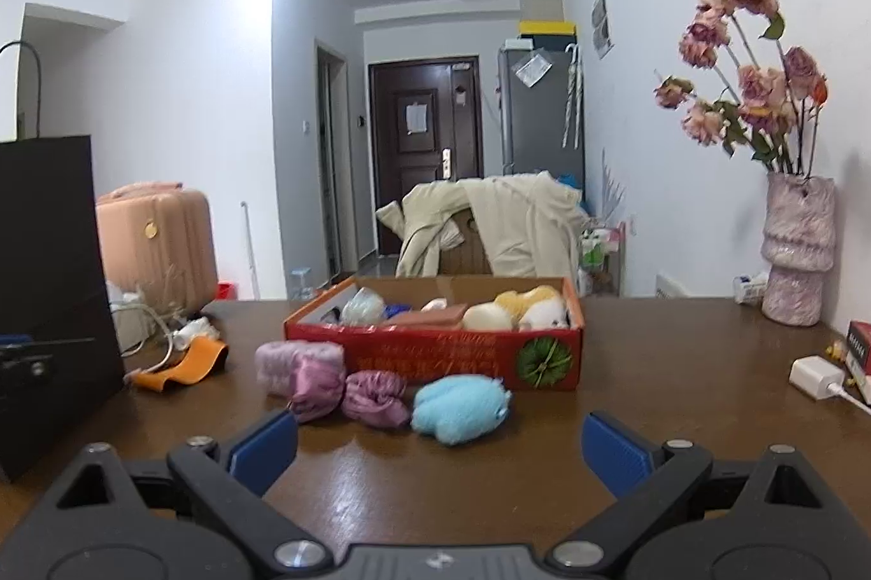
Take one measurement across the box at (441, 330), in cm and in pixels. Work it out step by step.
True size: about 32.3 cm
Edge pixels: (284, 325), (582, 335)
Apparent size = sqrt((582 - 284)^2 + (335 - 325)^2) = 298 px
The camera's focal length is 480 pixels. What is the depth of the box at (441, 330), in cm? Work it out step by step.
Depth = focal length * true size / apparent size = 480 * 32.3 / 298 = 52.0 cm
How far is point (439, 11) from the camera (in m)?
4.062
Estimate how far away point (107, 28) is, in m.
2.535
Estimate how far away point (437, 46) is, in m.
4.396
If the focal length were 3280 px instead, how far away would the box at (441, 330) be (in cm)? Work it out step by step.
Depth = focal length * true size / apparent size = 3280 * 32.3 / 298 = 355.5 cm
